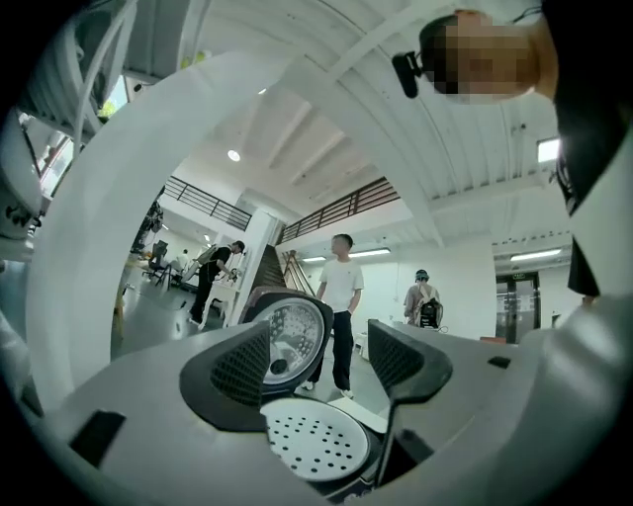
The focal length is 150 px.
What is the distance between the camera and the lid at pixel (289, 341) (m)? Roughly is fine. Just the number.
0.33
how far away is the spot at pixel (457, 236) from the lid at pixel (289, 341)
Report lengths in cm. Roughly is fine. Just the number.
351
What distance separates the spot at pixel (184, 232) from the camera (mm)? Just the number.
4698
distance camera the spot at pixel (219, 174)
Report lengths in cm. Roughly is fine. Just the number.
516
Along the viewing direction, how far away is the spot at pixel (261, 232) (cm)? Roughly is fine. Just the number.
249
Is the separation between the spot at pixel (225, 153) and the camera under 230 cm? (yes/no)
No
